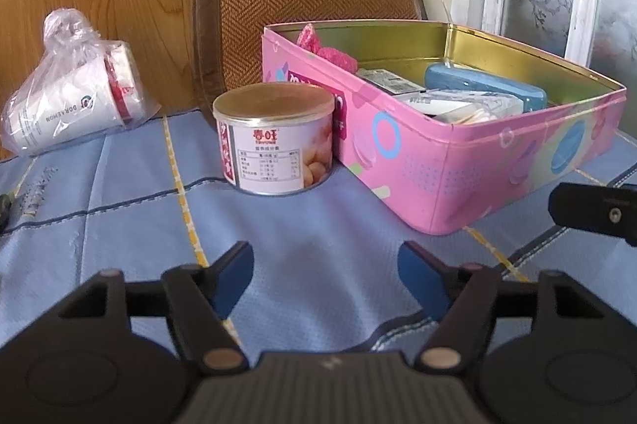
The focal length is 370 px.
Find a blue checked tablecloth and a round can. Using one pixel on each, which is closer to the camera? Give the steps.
Blue checked tablecloth: at (135, 179), depth ≈ 25.6 cm
Round can: at (276, 140), depth ≈ 22.3 cm
Depths: 22.3 < 25.6
Answer: round can
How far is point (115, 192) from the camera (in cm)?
23.9
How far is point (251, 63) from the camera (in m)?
0.435
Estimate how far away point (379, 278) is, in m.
0.177
